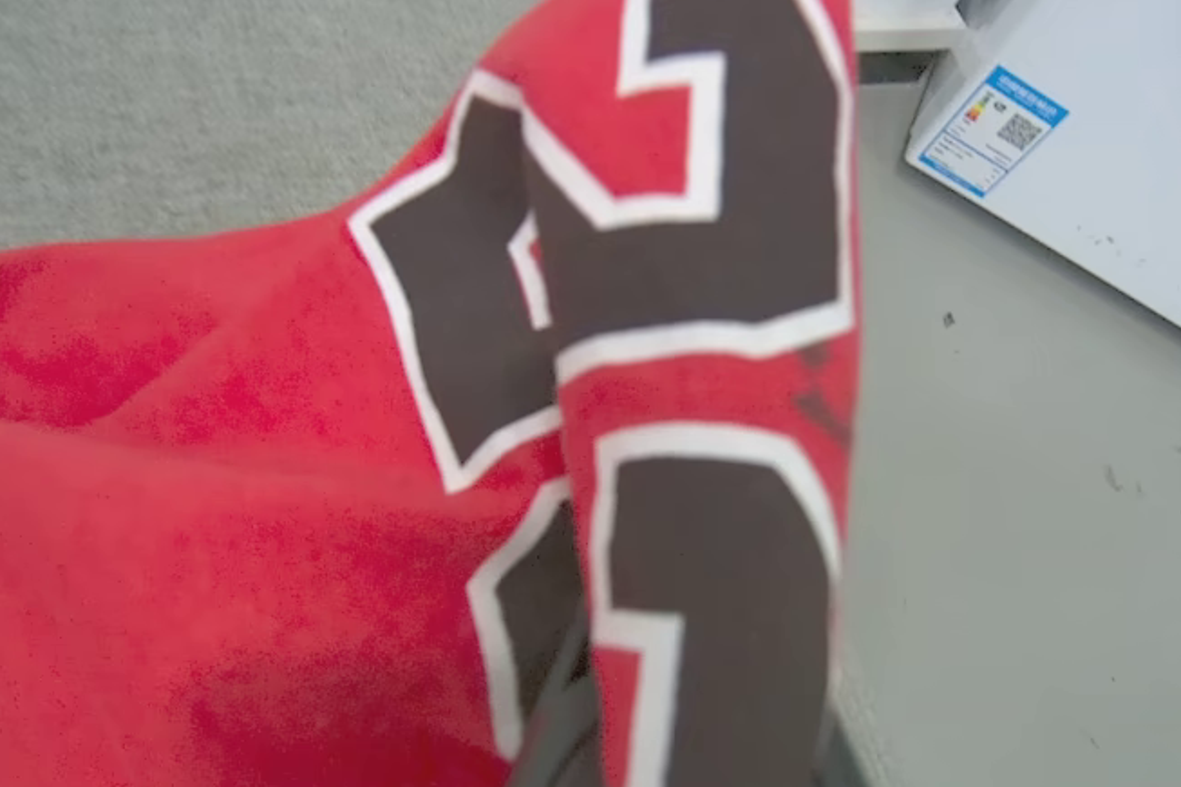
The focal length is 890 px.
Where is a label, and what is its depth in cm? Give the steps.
Location: (1008, 114)
Opposite edges: (950, 180), (1032, 88)
Span in pixels = sqrt((1032 - 950)^2 + (180 - 88)^2) = 123 px
True span: about 8.6 cm
Depth = focal length * true span / span in pixels = 890 * 8.6 / 123 = 62.2 cm
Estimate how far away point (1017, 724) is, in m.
0.541
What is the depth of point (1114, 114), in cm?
59.7
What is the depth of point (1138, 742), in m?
0.561
